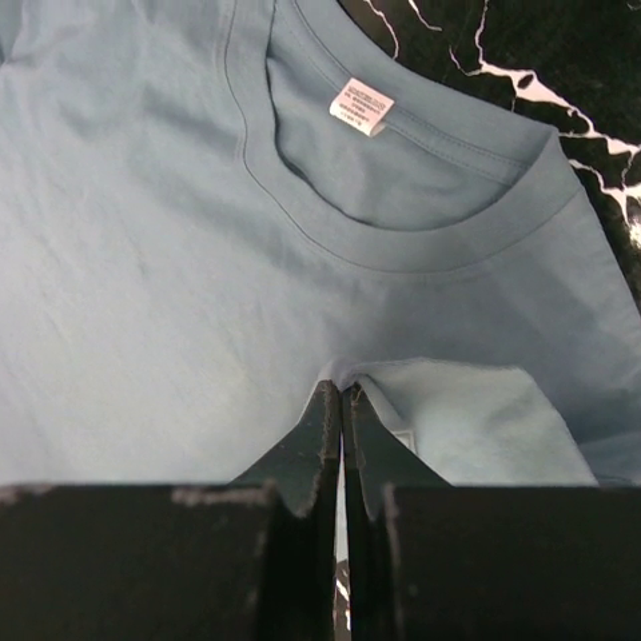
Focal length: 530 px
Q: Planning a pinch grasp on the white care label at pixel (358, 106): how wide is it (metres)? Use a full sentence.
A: The breadth of the white care label at pixel (358, 106) is about 0.024 m.
